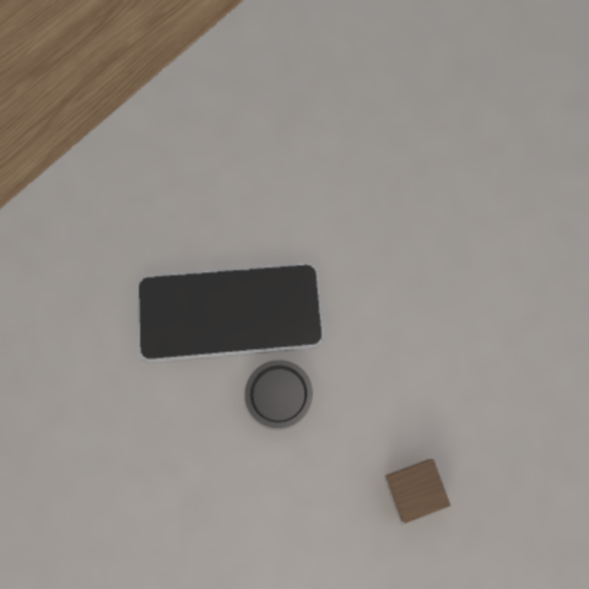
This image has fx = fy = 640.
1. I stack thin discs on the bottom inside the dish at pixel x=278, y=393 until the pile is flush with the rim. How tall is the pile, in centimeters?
0.9
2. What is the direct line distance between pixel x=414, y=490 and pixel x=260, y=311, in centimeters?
18.8
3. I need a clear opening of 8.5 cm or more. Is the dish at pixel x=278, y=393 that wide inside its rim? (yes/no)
No
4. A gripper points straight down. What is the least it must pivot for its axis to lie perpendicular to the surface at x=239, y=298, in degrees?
0
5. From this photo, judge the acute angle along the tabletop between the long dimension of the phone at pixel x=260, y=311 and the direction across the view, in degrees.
5
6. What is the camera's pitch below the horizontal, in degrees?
76
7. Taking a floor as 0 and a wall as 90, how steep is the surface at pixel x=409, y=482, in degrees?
0
